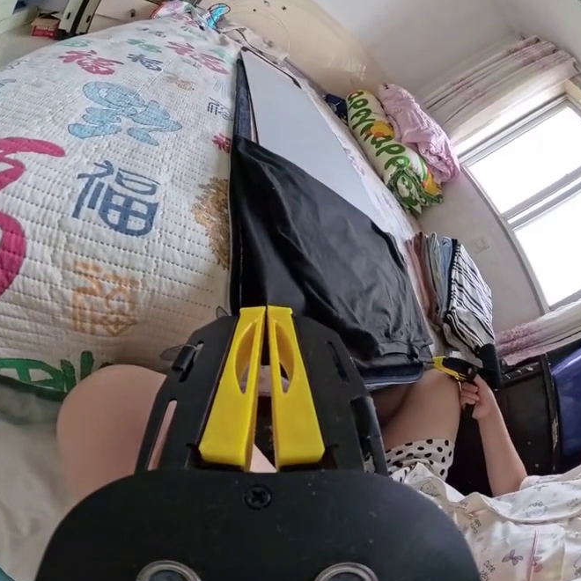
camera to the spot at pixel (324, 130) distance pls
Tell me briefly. Close to 1.114 meters.
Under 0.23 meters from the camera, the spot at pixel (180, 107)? No.
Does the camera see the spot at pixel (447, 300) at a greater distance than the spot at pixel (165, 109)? Yes.
